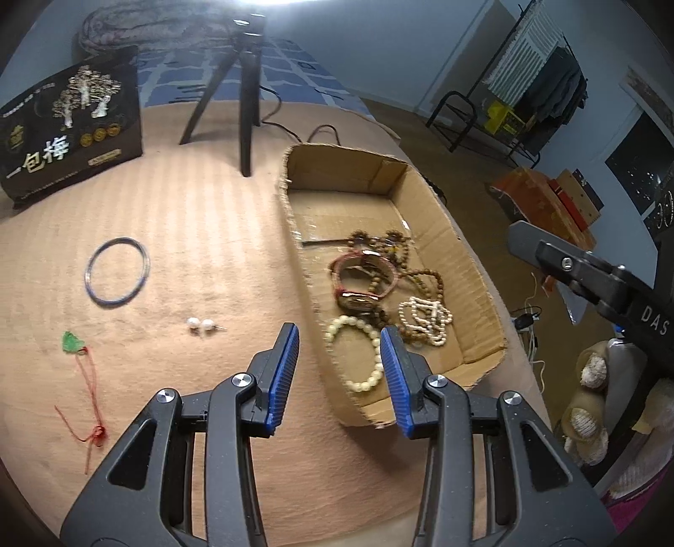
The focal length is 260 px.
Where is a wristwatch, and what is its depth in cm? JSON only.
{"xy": [354, 301], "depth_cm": 22.0}
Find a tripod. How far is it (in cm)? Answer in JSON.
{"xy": [247, 54], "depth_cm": 20.8}
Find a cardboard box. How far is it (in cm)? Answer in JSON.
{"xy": [333, 190], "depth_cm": 31.6}
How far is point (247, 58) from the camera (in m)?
0.211
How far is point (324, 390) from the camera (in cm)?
19.1
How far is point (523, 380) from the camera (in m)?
0.277
